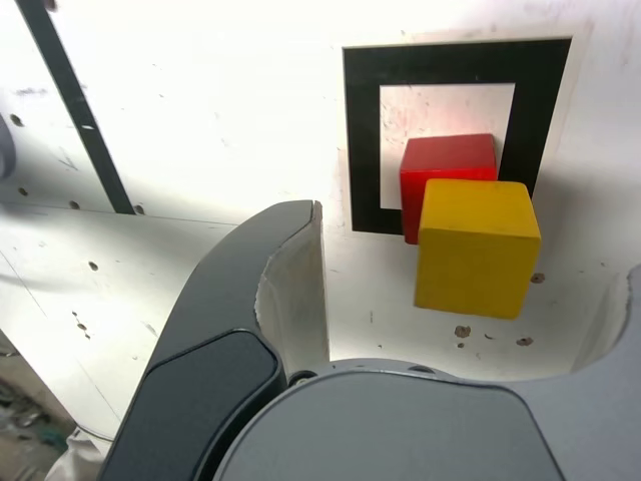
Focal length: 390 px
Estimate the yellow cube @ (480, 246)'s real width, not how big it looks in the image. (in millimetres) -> 40mm
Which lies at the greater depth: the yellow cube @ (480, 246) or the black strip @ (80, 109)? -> The black strip
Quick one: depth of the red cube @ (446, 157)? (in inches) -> 7in
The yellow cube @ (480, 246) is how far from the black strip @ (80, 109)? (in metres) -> 0.26m
